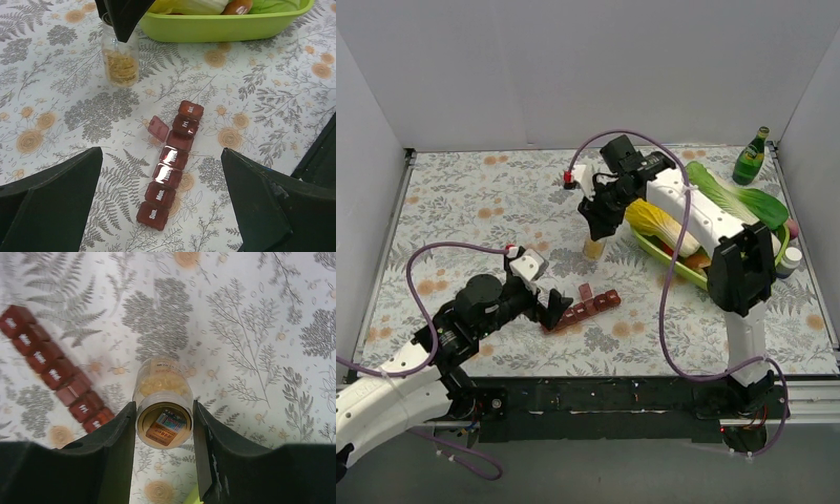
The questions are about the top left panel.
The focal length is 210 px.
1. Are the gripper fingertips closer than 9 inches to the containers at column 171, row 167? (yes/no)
Yes
